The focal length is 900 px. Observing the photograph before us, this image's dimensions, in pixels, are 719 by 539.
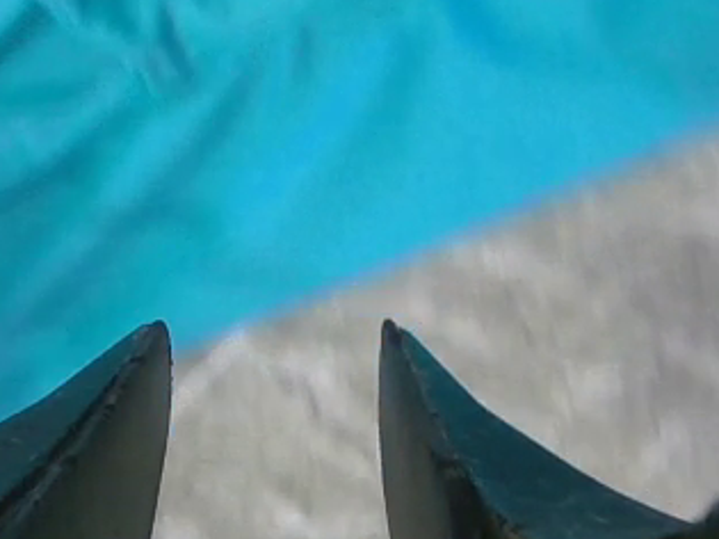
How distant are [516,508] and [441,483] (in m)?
0.010

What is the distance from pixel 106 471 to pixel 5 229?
0.843ft

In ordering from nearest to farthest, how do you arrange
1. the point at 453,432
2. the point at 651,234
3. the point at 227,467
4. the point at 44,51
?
the point at 453,432, the point at 651,234, the point at 44,51, the point at 227,467

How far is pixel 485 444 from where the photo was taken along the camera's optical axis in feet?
0.315

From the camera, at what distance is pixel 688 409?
27.4 centimetres

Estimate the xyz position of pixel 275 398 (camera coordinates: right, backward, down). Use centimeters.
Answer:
(-3.1, -32.7, 4.7)

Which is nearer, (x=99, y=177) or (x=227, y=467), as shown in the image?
(x=99, y=177)

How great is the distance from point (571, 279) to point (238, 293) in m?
0.112

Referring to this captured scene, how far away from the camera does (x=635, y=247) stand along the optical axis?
0.862ft

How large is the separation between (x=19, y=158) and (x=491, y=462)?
27.3 centimetres

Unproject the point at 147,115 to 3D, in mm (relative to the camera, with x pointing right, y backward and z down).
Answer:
(-71, -295, -52)

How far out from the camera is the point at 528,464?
0.297 ft

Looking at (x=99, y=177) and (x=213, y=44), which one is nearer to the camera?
(x=213, y=44)

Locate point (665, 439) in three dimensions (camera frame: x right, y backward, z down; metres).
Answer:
(0.092, -0.280, 0.051)

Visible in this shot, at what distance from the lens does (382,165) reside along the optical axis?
27.6 centimetres

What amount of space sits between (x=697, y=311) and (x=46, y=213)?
0.223 metres

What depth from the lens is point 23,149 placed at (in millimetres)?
317

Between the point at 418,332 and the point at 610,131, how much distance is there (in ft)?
0.293

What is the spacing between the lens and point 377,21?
25.7 centimetres

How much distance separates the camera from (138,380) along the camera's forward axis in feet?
0.395

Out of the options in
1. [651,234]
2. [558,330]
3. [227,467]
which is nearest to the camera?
[651,234]

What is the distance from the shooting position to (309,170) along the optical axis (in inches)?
11.09

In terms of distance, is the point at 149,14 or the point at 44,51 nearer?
the point at 149,14
